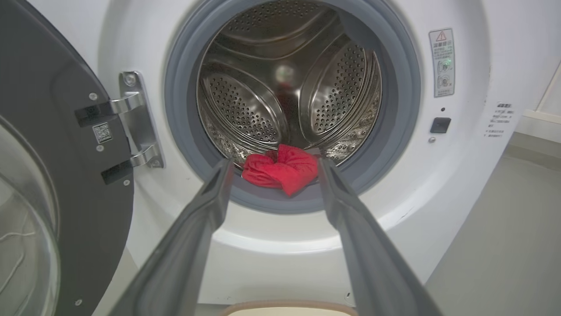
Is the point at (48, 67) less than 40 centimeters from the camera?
yes
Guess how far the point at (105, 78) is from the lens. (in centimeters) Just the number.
26.0
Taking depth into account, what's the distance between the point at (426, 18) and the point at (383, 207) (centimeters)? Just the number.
27.5
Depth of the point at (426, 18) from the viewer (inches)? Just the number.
9.2
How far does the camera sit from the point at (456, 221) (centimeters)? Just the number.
35.3
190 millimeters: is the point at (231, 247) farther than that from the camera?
yes
